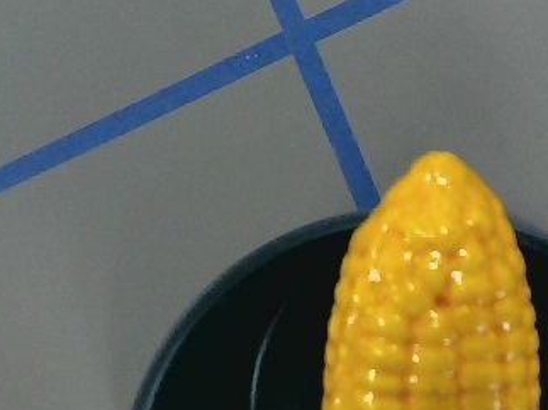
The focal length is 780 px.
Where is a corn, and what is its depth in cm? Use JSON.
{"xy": [431, 358], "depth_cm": 16.7}
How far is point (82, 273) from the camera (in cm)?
32.7
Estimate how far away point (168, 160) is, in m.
0.320
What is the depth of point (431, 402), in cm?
16.6
